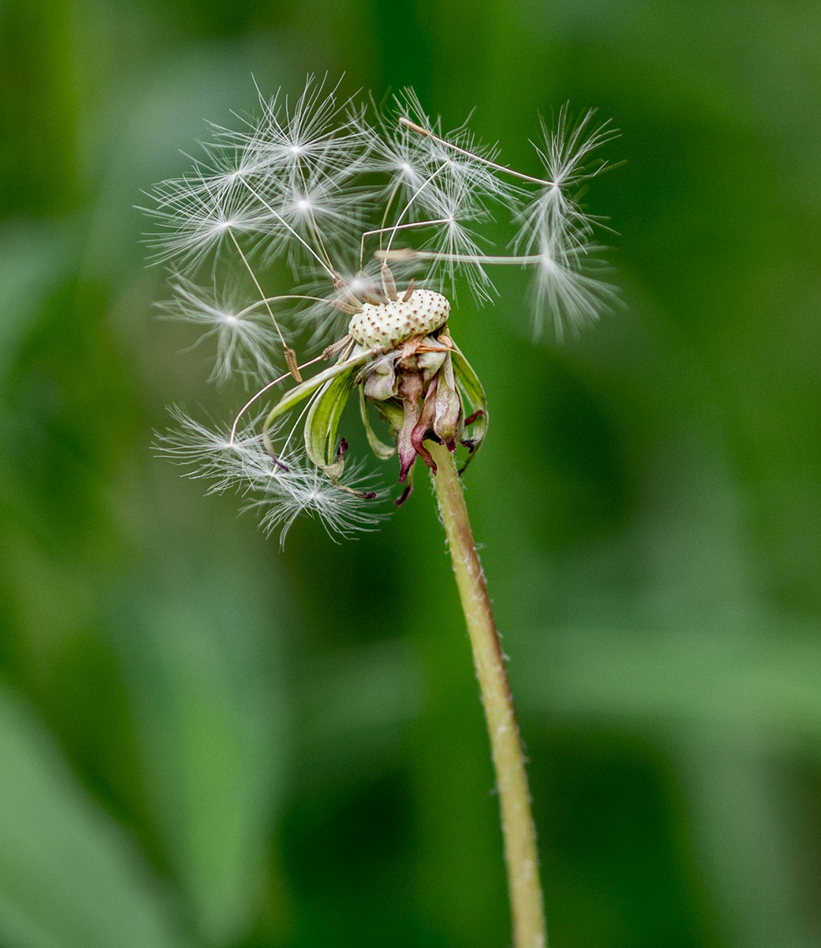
* **the green sepal at (x=471, y=399) depth:** 5.1 inches.
* **the green sepal at (x=471, y=399) distance from the bumpy white receptacle at (x=399, y=319):** 0.5 inches.
